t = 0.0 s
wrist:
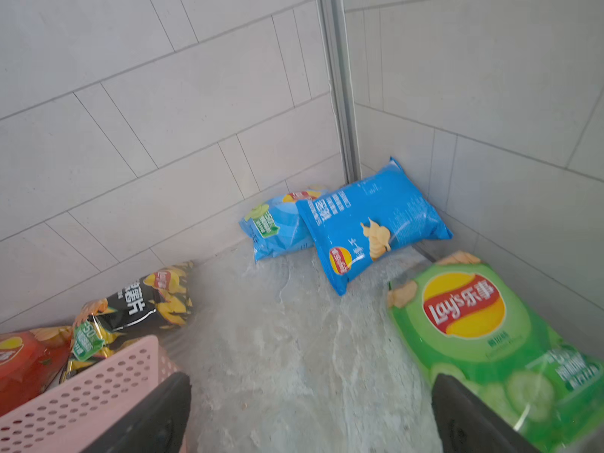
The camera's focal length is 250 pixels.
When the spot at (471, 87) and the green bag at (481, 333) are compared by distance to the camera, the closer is the green bag at (481, 333).
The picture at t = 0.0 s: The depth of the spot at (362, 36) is 0.418 metres.
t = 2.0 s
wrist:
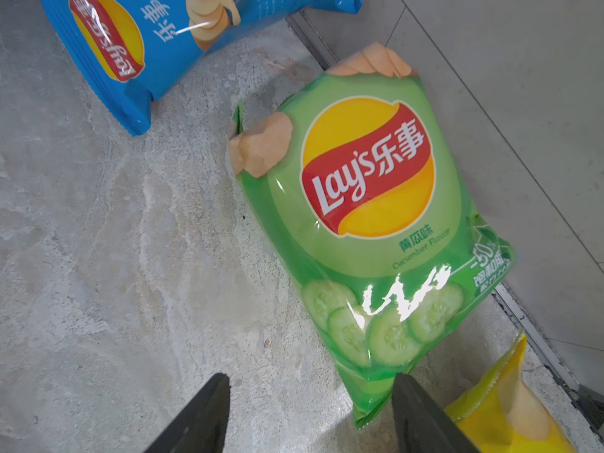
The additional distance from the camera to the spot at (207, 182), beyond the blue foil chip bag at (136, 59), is 0.044 metres.
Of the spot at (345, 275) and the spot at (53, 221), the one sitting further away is the spot at (53, 221).
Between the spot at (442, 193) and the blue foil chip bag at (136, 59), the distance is 0.200 metres.
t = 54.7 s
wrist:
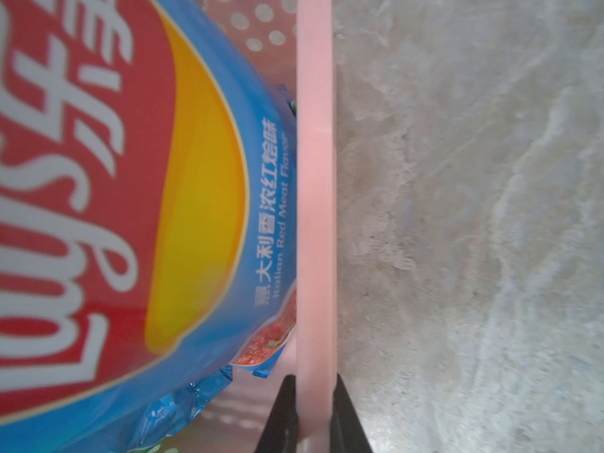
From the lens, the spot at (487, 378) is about 0.123 metres away.
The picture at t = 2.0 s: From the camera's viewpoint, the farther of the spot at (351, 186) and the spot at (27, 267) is the spot at (27, 267).
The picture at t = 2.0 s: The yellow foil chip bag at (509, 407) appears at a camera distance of 0.151 metres.
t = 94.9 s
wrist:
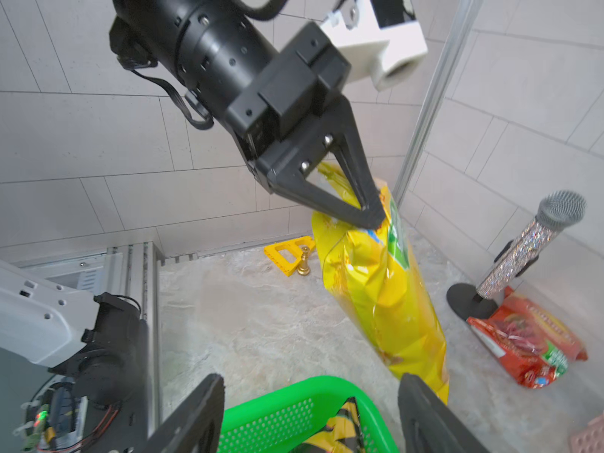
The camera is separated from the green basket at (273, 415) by 0.304 metres.
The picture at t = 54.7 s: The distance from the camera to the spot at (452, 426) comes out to 0.126 metres.
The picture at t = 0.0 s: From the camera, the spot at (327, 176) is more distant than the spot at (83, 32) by 0.244 metres.
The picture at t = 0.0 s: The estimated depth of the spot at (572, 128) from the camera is 0.218 metres.
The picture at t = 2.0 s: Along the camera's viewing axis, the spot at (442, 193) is 0.145 metres out.
